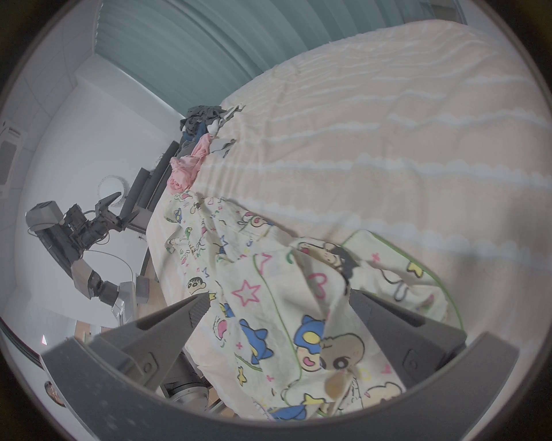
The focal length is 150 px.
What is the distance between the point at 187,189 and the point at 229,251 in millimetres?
495

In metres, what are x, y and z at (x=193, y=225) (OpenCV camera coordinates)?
(-0.176, 0.011, 0.292)

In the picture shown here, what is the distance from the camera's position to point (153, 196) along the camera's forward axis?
6.286ft

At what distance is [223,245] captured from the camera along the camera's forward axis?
192 mm

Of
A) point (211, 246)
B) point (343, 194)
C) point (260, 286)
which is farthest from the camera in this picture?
point (211, 246)

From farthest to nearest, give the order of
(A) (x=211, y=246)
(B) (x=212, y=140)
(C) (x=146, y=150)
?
(C) (x=146, y=150) > (B) (x=212, y=140) > (A) (x=211, y=246)

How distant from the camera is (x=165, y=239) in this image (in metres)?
0.501

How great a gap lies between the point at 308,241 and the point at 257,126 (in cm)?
36.5

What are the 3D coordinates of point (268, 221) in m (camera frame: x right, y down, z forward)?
(-0.011, 0.001, 0.216)

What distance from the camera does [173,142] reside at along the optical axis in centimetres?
199.5

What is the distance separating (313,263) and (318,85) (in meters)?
0.431

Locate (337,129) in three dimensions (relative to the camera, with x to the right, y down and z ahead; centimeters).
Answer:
(9.7, -14.4, 20.3)

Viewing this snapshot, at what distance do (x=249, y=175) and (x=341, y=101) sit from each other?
0.769 ft

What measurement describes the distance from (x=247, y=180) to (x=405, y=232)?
26.8cm

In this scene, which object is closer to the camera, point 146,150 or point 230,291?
point 230,291

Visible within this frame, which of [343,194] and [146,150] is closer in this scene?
[343,194]

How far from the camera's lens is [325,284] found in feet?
0.370

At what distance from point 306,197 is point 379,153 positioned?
0.358 ft

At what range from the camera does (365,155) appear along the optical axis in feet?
0.522

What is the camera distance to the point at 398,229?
0.369 feet

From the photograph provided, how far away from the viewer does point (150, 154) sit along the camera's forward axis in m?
1.848

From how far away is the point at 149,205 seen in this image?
6.206ft

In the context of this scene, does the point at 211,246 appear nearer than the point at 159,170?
Yes
